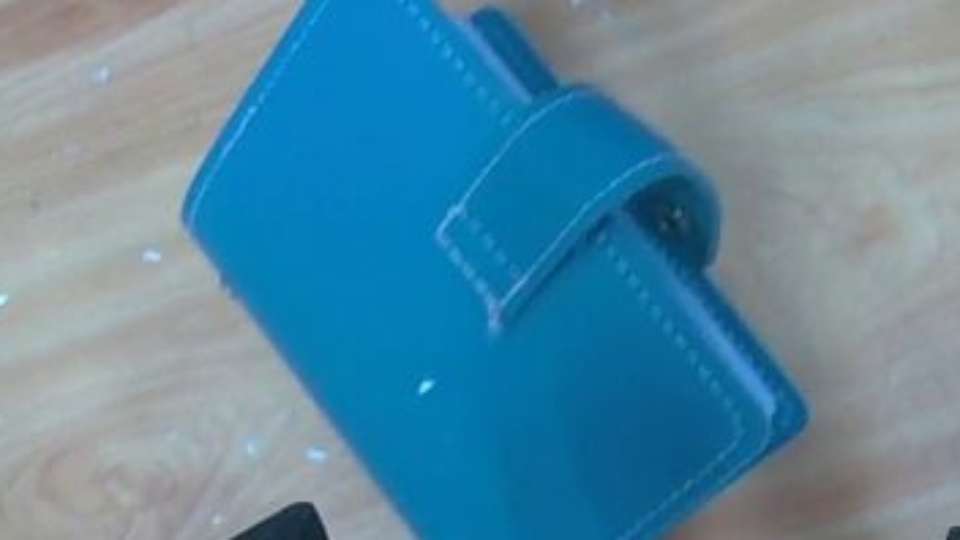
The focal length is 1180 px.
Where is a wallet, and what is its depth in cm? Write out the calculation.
Location: (454, 227)
Edges: (301, 12), (684, 519)
Apparent span = √((684 − 301)² + (519 − 12)²) = 635 px
Real span ≈ 10.4 cm
Depth = focal length × real span ÷ apparent span = 1180 × 10.4 ÷ 635 = 19.3 cm
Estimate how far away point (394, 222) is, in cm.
19.6
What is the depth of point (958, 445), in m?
0.225
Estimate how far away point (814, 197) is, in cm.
22.9
